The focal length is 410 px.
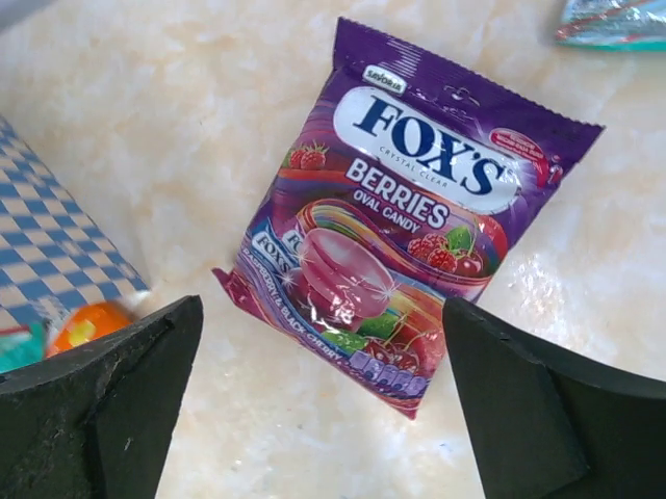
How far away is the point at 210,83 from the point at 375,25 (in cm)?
10.3

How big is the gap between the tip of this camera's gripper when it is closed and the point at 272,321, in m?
0.077

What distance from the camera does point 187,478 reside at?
0.841 feet

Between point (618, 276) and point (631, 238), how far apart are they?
1.9cm

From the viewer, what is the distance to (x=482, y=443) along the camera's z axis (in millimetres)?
116

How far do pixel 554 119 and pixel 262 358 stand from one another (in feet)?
0.654

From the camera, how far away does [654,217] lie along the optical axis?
0.642ft

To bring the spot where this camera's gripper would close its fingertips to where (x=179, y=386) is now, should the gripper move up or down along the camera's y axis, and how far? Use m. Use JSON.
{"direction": "down", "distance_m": 0.023}

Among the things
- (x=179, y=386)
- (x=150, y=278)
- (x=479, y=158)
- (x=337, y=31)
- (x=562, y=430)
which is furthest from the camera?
(x=150, y=278)

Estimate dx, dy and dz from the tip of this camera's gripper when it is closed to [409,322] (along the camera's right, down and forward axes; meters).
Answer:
(0.041, 0.014, 0.048)

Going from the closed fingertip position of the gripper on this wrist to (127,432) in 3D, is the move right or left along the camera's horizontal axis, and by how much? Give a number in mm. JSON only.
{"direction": "left", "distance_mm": 45}

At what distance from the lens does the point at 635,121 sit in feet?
0.646

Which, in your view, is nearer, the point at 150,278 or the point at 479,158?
the point at 479,158

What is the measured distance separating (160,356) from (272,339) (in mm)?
127

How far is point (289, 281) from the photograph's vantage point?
208mm

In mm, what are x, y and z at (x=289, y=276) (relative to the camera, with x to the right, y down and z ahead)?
(-22, 12, 208)

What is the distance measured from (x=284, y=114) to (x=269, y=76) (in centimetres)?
2.5

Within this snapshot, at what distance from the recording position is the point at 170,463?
0.849ft

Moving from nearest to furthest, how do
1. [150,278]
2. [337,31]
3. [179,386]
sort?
1. [179,386]
2. [337,31]
3. [150,278]

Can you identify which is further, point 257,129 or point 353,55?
point 257,129

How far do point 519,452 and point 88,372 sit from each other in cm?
9.7

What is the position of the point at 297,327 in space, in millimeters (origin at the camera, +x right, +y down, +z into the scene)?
(-18, 39, 211)

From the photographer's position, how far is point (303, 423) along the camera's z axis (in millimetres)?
237

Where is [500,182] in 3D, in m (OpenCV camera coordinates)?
(0.078, -0.033, 0.188)

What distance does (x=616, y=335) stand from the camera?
0.657ft

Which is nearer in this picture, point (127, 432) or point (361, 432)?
point (127, 432)

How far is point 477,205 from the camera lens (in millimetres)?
188
